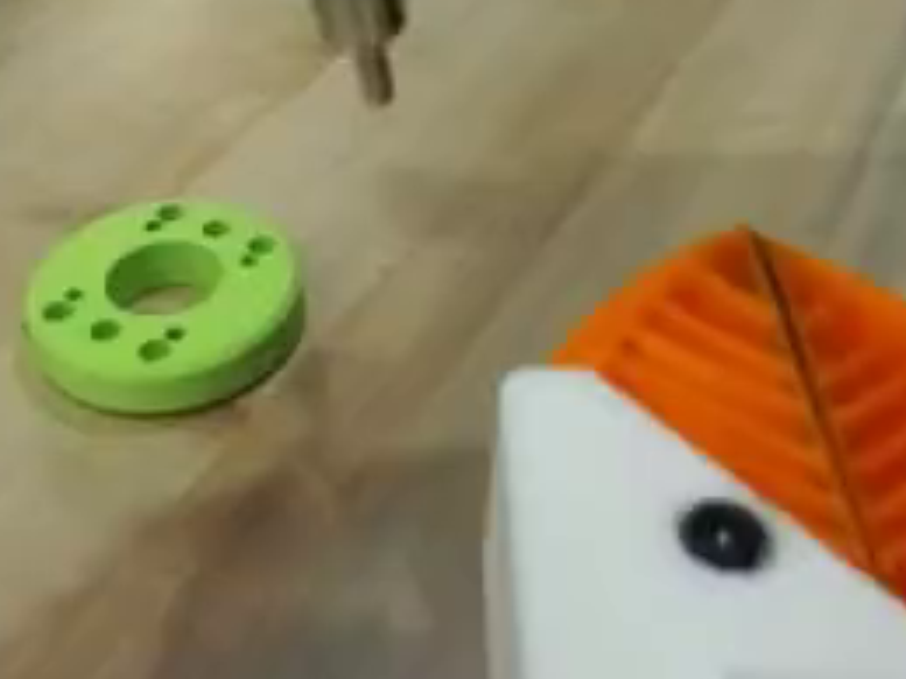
(1) I'd like the distance from the camera to the bright green disc. Say it as you would aloud.
Solution: forty-four centimetres
(2) Can you estimate how wide the bright green disc actually is? Say it as you would aloud.
Solution: nine centimetres
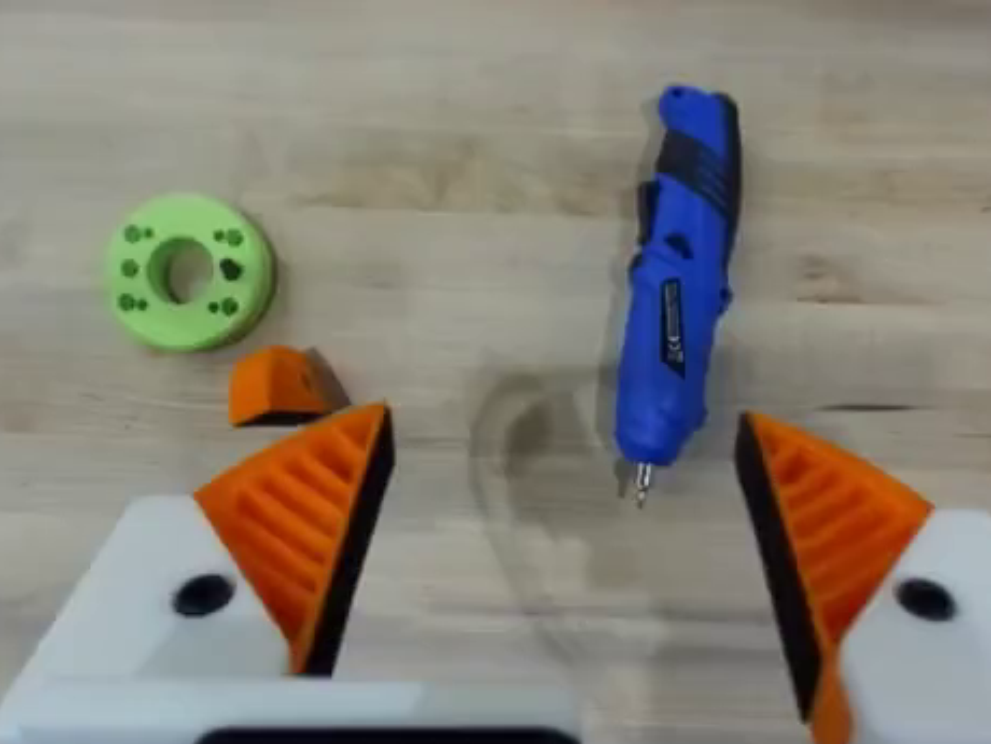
(3) I'd like the distance from the camera to the green disc. Say it as you would aloud.
Solution: forty-four centimetres
(4) Can you estimate how wide the screwdriver actually is? Say it as you would aloud.
Solution: five centimetres
